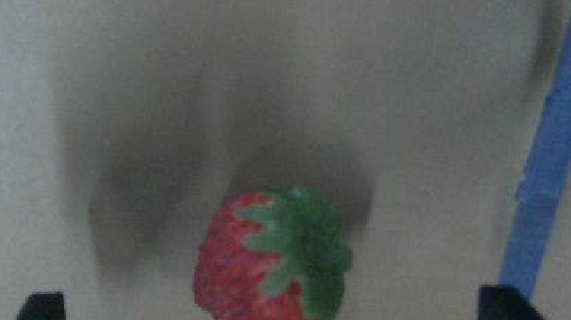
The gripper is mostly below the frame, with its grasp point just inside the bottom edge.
In end-effector coordinates, the vertical delta from the gripper's pointing axis to the strawberry at pixel (x=274, y=259) is 2.3 cm up.
The camera sees the strawberry at pixel (x=274, y=259) at a depth of 13.0 cm.
